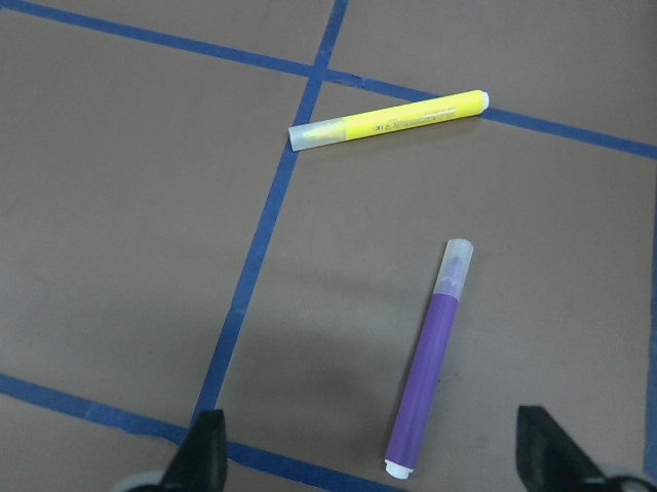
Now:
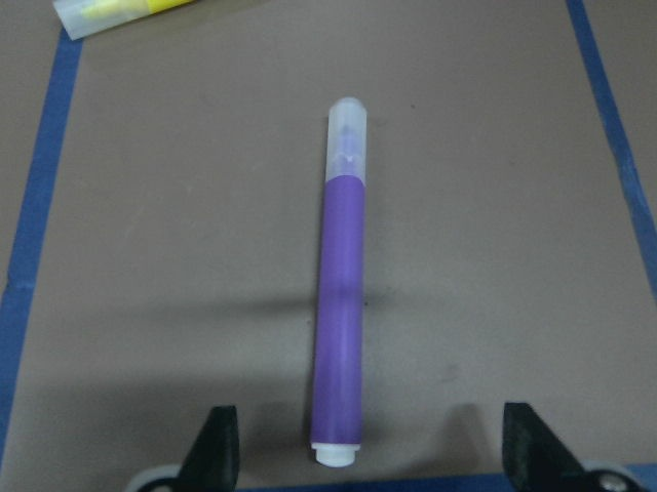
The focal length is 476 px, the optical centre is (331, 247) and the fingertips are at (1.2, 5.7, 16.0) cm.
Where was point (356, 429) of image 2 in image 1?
[413, 460]
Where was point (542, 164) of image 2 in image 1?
[592, 314]
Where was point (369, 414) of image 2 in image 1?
[423, 453]
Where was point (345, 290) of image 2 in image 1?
[429, 367]
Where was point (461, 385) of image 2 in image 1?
[487, 452]
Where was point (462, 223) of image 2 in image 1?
[518, 343]
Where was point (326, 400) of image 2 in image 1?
[400, 433]
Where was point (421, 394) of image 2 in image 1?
[459, 450]
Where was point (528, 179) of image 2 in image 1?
[577, 323]
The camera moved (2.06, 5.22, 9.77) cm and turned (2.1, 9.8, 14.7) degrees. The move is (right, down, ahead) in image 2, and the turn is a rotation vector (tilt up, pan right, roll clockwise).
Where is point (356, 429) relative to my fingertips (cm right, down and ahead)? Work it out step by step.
In image 1: (413, 460)
Lens distortion: small
Without the rotation = (413, 460) rotated by (-2.1, -9.8, -14.7) degrees = (385, 458)
Parallax in x = 385 - 356 = 29 px
Pixels from centre = 385 - 331 = 54 px
Depth = (focal length * move right - pixels from centre * move ahead) / parallax = (476 * 2.06 - 54 * 9.77) / 29 = (980.56 - 527.58) / 29 = 452.98 / 29 = 15.6 cm
Right of the camera = (x - centre x) * depth / focal length = (356 - 331) * 15.6 / 476 = 0.8 cm
Down from the camera = (y - centre y) * depth / focal length = (429 - 247) * 15.6 / 476 = 6.0 cm
From the fingertips = (right, down, depth) - fingertips = (0.8, 6.0, 15.6) - (1.2, 5.7, 16.0) = (-0.4, 0.3, -0.4) cm
Between the fingers? yes
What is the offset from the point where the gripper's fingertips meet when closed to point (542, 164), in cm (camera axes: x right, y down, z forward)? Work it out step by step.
In image 1: (592, 314)
Lens distortion: small
Without the rotation = (592, 314) rotated by (-2.1, -9.8, -14.7) degrees = (505, 272)
Parallax in y = 272 - 164 = 108 px
Pixels from centre = 272 - 247 = 25 px
Depth = (focal length * move down - pixels from centre * move ahead) / parallax = (476 * 5.22 - 25 * 9.77) / 108 = (2484.72 - 244.25) / 108 = 2240.47 / 108 = 20.7 cm
Right of the camera = (x - centre x) * depth / focal length = (542 - 331) * 20.7 / 476 = 9.2 cm
Down from the camera = (y - centre y) * depth / focal length = (164 - 247) * 20.7 / 476 = -3.6 cm
From the fingertips = (right, down, depth) - fingertips = (9.2, -3.6, 20.7) - (1.2, 5.7, 16.0) = (8.0, -9.3, 4.7) cm
Between the fingers? no
